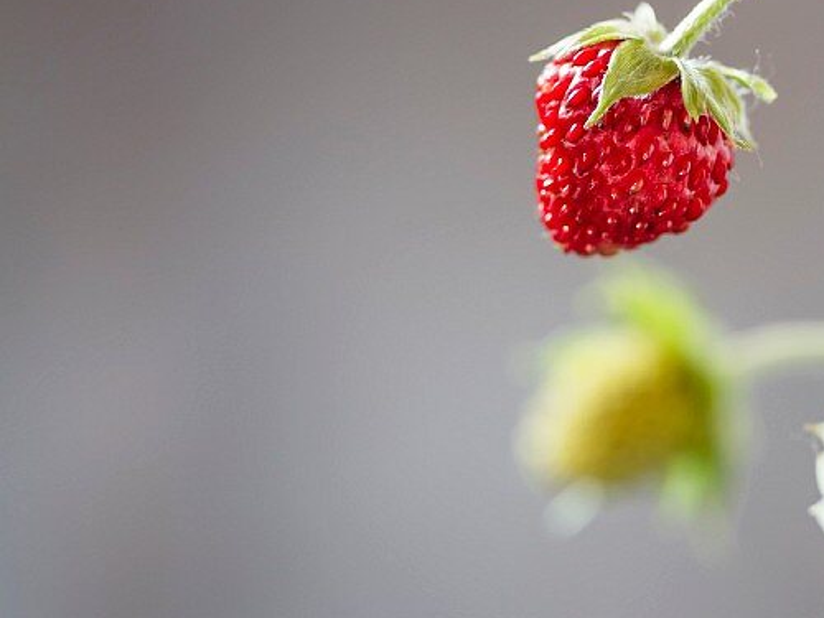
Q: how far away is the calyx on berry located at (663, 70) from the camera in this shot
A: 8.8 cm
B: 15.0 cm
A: B
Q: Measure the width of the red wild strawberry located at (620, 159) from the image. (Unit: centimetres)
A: 1.3 cm.
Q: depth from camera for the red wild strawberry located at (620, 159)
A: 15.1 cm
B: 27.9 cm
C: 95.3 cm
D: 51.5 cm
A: A
